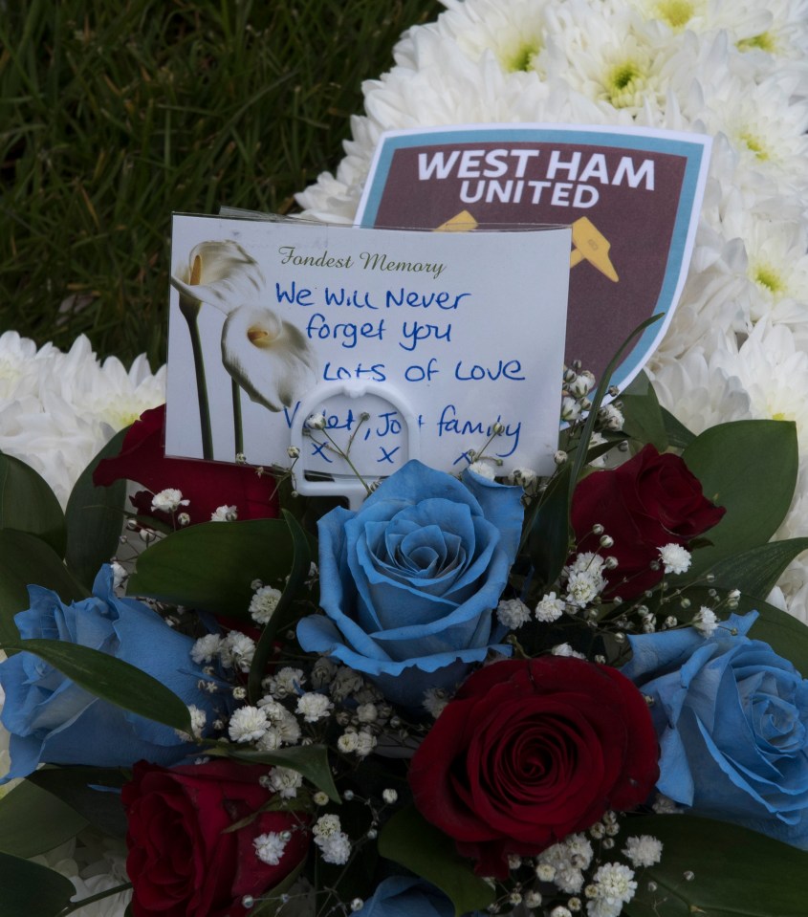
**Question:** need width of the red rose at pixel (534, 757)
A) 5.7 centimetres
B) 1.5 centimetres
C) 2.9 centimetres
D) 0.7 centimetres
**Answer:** A

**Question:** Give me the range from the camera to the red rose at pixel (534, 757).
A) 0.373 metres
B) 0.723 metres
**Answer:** A

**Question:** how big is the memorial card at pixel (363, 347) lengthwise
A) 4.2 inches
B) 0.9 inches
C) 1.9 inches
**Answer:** A

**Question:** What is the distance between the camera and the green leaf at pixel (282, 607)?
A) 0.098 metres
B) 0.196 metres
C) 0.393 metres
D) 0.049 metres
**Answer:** C

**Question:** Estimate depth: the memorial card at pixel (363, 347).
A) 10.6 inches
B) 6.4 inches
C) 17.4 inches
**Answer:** C

